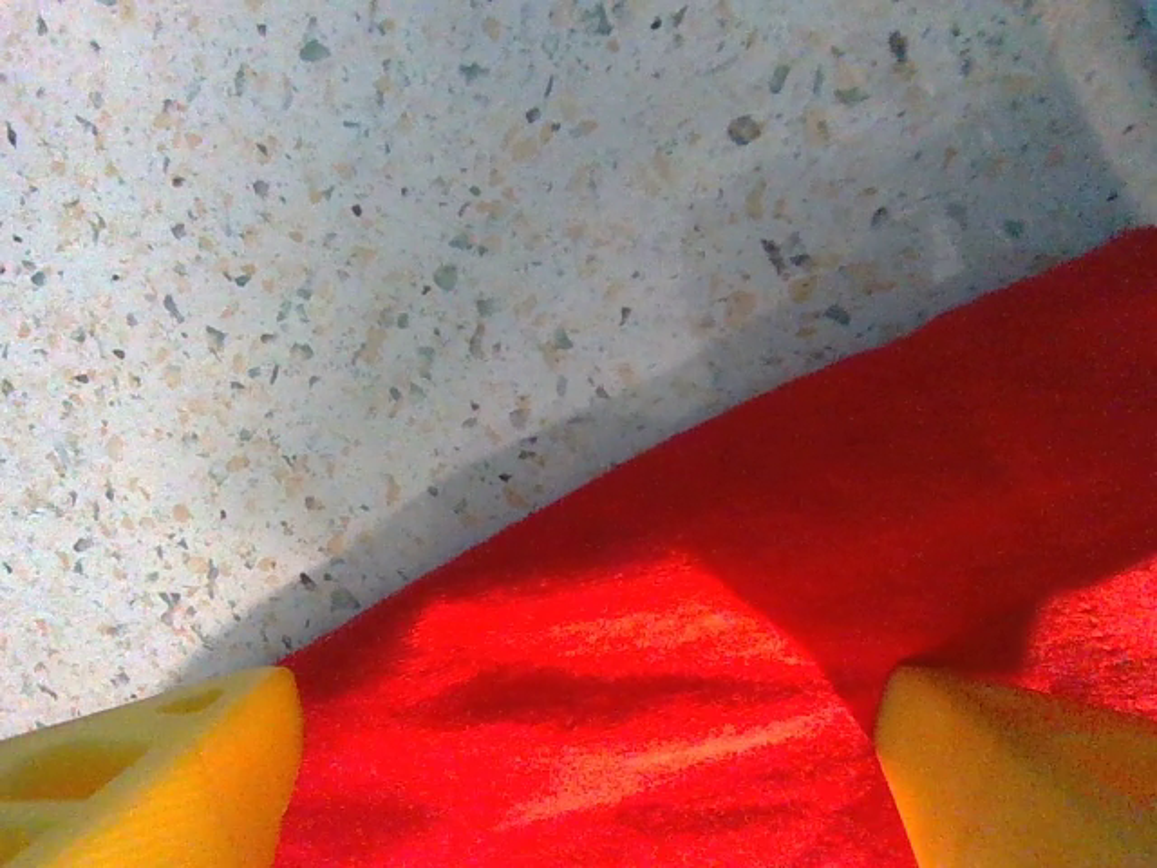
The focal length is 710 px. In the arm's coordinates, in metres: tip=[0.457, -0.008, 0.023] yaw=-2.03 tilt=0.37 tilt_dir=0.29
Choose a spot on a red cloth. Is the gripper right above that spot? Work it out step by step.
Red cloth: pixel (633, 682)
Spot straight below the gripper: (600, 685)
Error right in the image ≈ 0.005 m
Error up in the image ≈ 0.001 m
Image right, in the arm's axes = (cos(yaw), sin(yaw)) = (cos(-2.03), sin(-2.03)) = (-0.443, -0.896)
Image up, in the arm's axes = (-sin(yaw), cos(yaw)) = (0.896, -0.443)
Move = error right × image right + error up × image up = 0.005 × (-0.443, -0.896) + 0.001 × (0.896, -0.443) = (-0.001, -0.005) m
Goal = tip + move = (0.457, -0.008) + (-0.001, -0.005) = (0.456, -0.013) m
Length of the move = √((-0.001)² + (-0.005)²) = 0.005 m
Lined up (within 0.02 m)? 0.005 < 0.02, so yes
